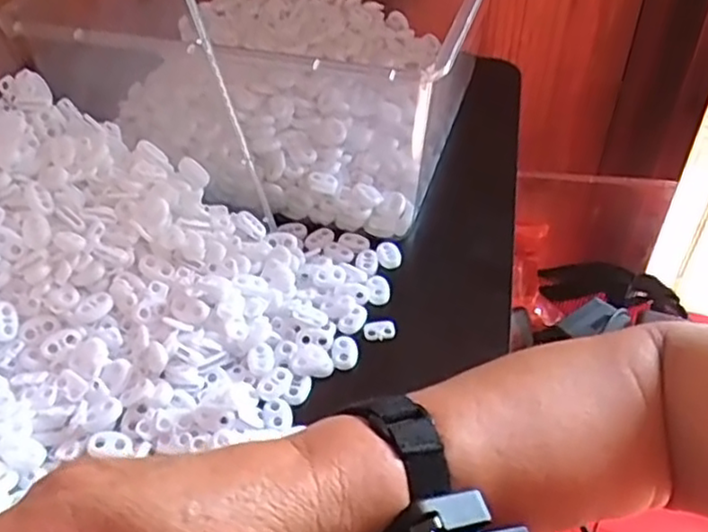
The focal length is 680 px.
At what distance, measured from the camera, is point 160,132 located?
0.52 m

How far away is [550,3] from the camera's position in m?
0.71

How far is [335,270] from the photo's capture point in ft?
1.46

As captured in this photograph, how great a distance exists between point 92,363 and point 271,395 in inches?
3.88

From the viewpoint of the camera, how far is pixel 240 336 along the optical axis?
0.40 metres

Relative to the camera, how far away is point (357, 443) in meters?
0.27

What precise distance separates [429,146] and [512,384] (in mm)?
251

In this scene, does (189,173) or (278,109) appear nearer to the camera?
(189,173)

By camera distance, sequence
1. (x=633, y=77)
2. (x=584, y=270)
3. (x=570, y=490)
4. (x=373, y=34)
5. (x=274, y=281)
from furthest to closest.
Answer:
(x=633, y=77) → (x=584, y=270) → (x=373, y=34) → (x=274, y=281) → (x=570, y=490)

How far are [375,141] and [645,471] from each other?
288 millimetres

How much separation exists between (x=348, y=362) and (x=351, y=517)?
0.500 ft

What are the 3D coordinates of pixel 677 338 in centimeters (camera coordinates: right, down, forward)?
(16.1, 3.6, 34.0)

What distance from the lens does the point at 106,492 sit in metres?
0.22

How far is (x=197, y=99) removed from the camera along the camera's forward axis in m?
0.53

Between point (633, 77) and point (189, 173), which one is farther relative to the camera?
point (633, 77)

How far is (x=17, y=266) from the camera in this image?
38.7 cm

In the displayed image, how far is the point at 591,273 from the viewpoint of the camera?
2.670 ft

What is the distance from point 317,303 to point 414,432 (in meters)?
0.17

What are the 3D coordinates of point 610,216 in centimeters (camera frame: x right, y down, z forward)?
(33.3, -6.5, 88.8)

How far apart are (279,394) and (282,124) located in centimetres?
21.9

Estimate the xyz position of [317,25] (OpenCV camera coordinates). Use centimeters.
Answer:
(-3.1, -20.6, 58.7)

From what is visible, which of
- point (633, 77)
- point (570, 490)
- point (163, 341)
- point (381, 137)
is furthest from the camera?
point (633, 77)

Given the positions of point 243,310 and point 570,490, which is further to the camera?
point 243,310
